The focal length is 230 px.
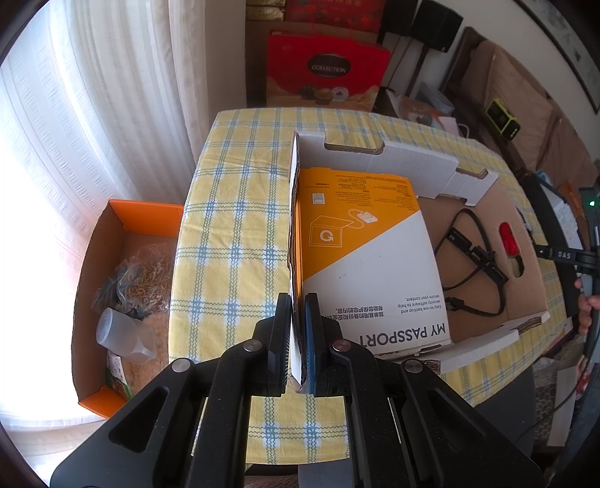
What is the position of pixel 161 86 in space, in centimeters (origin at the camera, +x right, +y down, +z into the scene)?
(-19.0, -21.6, 22.5)

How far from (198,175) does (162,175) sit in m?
0.199

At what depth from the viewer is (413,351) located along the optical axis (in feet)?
0.389

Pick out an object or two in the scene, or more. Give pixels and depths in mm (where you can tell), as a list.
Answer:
- orange-and-white carton (368, 263): 145 mm
- orange bin (146, 212): 278 mm
- bag (139, 278): 283 mm
- checked table (240, 225): 203 mm
- white corrugated cardboard box (379, 161): 193 mm
- clear cup (126, 336)

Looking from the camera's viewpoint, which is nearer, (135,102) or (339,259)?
(339,259)

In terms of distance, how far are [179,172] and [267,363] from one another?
0.415 meters

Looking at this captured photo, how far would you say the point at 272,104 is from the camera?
580mm

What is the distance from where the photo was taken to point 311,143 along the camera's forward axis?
6.96 inches

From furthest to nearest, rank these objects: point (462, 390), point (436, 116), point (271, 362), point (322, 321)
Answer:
point (436, 116) > point (462, 390) > point (322, 321) > point (271, 362)

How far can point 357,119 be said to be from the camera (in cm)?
30.1

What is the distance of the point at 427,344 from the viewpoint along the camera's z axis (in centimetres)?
12.1

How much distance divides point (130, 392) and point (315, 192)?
13.74 inches

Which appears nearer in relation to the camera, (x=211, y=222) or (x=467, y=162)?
(x=211, y=222)

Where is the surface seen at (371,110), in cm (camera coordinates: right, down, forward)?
(23.0, -41.2, 61.5)

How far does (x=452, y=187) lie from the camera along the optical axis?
21.8cm

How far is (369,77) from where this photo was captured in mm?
507

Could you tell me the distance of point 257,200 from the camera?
217mm

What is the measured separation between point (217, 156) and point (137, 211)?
153 millimetres
